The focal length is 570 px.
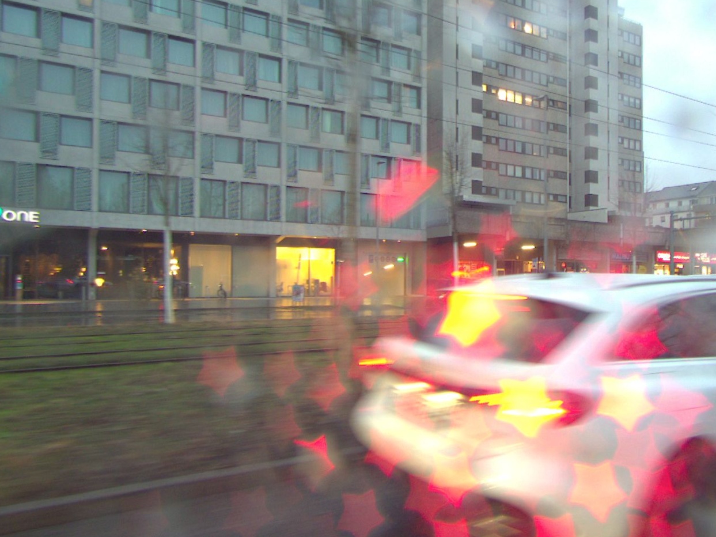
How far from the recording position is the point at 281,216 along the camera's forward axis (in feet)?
128

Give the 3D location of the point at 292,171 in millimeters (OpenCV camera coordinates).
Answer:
(-4477, -6447, 39707)

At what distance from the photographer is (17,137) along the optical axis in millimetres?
32158

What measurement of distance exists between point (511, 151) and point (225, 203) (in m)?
39.0

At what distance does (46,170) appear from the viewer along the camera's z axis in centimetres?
3307

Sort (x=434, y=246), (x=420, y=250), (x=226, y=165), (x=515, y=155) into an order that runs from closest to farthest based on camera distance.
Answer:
1. (x=226, y=165)
2. (x=420, y=250)
3. (x=434, y=246)
4. (x=515, y=155)

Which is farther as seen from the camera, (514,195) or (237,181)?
(514,195)

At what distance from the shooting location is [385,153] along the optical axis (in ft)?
142

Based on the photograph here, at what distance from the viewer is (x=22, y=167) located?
3219 cm

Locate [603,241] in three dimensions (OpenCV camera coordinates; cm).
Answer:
(2441, -257, 5500)

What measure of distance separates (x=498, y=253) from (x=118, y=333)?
130 feet

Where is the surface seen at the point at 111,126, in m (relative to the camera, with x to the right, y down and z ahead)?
(-14.54, -8.07, 34.27)

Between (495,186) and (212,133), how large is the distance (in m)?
36.6

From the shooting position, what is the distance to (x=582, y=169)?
67371 millimetres

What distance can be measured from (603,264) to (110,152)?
44.6 metres

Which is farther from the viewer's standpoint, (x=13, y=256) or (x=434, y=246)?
(x=434, y=246)

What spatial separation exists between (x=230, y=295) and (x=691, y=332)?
35.9 metres

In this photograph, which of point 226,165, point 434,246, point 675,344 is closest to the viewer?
point 675,344

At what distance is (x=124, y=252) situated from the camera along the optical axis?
36.6 metres

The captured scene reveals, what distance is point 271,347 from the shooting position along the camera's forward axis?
941cm

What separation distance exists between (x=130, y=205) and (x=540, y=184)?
4818 cm

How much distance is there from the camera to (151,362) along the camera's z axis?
8.00m

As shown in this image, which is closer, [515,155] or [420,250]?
[420,250]
